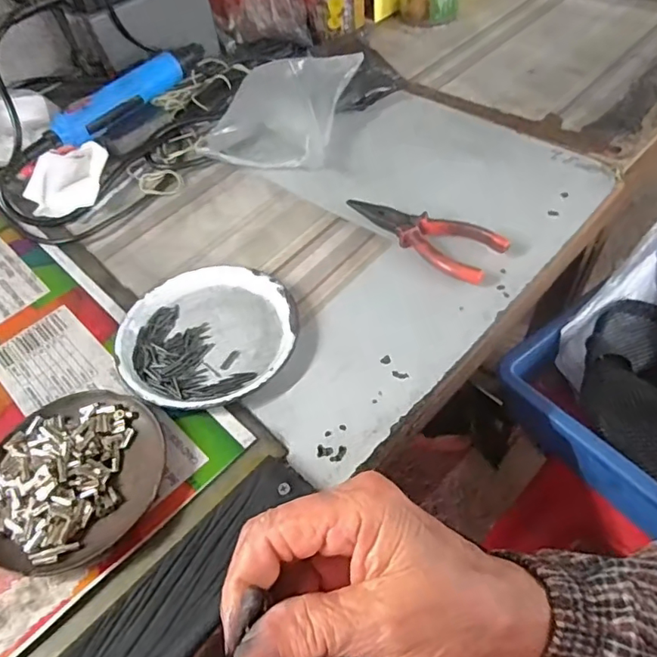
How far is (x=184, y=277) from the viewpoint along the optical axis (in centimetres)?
43.6

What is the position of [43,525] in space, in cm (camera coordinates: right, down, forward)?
(-16.6, 11.5, 30.2)

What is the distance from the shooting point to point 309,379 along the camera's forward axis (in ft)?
1.228

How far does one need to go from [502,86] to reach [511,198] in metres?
0.217

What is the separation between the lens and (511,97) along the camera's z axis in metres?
0.603

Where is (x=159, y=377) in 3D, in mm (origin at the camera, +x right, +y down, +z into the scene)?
(-122, 36, 375)

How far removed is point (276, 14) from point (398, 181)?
33.5 cm

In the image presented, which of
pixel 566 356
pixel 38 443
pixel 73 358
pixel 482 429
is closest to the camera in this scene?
pixel 38 443

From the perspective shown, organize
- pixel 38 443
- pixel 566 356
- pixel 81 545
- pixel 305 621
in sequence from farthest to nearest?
pixel 566 356 → pixel 38 443 → pixel 81 545 → pixel 305 621

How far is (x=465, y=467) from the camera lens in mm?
991

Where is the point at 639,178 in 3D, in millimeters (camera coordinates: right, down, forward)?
(917, -441, 1526)

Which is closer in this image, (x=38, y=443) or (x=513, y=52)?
(x=38, y=443)

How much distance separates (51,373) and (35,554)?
14.6 cm

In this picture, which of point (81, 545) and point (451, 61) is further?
point (451, 61)

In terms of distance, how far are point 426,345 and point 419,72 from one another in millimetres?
435

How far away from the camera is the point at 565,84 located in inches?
24.04

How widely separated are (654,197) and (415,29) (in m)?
1.134

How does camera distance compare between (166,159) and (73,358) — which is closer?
(73,358)

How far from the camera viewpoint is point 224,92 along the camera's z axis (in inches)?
24.73

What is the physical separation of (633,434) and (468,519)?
591 millimetres

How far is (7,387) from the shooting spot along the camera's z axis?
390mm

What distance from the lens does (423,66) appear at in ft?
2.176

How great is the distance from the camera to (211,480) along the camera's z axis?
32.9 cm
